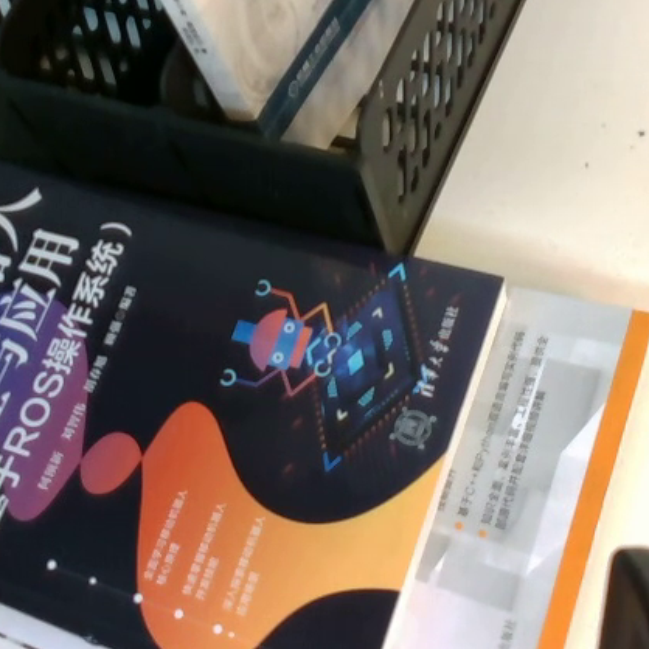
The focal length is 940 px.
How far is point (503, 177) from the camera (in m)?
0.42
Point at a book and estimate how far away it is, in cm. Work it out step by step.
Location: (187, 454)
Edge pixels: (80, 640), (219, 216)
Size in pixels = sqrt((219 - 80)^2 + (640 - 216)^2) = 446 px
Actual size: about 18.0 cm
Depth = focal length * actual size / size in pixels = 940 * 18.0 / 446 = 37.9 cm
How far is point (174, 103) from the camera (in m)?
0.36
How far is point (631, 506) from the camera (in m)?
0.35
